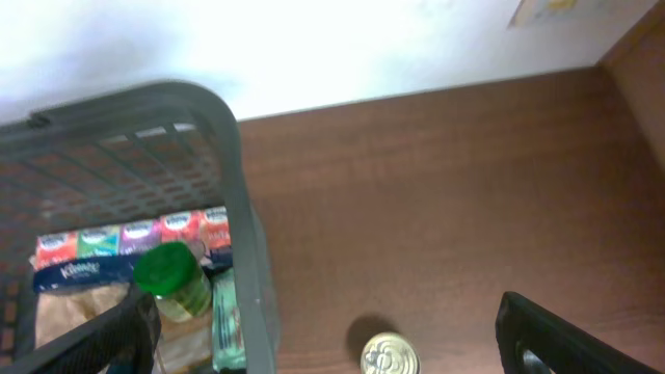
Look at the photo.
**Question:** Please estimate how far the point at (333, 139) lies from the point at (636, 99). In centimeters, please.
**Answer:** approximately 51.8 centimetres

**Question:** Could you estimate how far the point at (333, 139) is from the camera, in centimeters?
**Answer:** approximately 58.6 centimetres

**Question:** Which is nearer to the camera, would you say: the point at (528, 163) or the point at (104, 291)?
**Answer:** the point at (104, 291)

